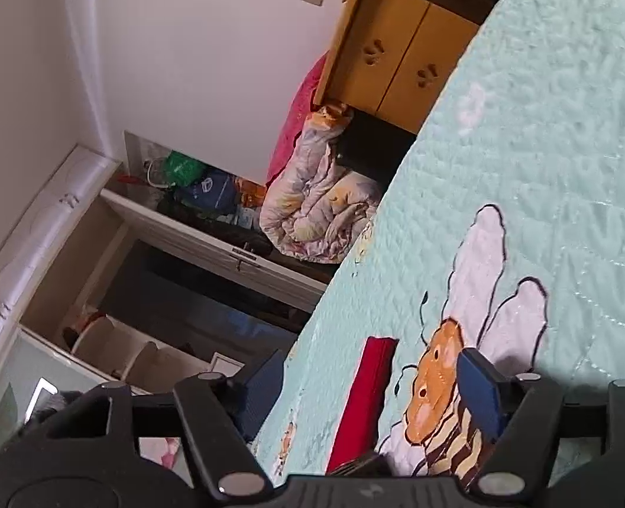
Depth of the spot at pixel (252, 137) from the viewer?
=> 89.2 in
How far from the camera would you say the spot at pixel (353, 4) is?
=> 36.2 in
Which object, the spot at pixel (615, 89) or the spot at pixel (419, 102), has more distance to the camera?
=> The spot at pixel (419, 102)
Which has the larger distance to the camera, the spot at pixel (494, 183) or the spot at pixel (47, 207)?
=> The spot at pixel (47, 207)
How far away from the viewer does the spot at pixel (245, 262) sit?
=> 102.5 in
